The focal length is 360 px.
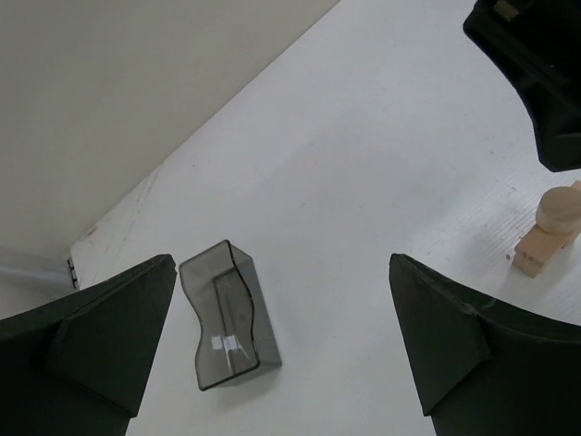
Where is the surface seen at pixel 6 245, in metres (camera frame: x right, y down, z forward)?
(-0.482, 0.047, 0.612)

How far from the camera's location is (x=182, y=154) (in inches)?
25.45

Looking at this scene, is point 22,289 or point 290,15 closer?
point 290,15

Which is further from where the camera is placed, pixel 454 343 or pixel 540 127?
pixel 540 127

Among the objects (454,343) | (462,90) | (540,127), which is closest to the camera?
(454,343)

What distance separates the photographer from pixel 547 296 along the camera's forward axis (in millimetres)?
345

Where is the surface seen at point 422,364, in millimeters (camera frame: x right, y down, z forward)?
(41, 46, 112)

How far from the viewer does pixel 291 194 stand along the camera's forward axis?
1.694ft

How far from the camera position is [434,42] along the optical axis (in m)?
0.51

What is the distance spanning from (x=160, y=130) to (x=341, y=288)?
1.328 feet

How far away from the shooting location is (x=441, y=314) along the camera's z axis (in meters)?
0.10

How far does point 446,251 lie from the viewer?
400 mm

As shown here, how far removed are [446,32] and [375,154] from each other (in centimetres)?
20.8

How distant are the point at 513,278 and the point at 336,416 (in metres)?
0.23

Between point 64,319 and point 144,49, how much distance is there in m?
0.52

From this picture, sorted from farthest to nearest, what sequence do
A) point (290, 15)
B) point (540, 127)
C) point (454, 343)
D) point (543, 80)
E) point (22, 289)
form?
point (22, 289)
point (290, 15)
point (540, 127)
point (543, 80)
point (454, 343)

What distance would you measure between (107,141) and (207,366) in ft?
1.26

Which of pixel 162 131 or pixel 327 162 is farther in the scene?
pixel 162 131

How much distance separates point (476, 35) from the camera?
0.16 meters

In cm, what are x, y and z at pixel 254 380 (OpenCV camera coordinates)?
(-4.3, 19.8, 43.6)

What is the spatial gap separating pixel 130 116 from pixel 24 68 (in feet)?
0.47

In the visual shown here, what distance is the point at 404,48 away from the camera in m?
0.53

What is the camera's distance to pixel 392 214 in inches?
17.42
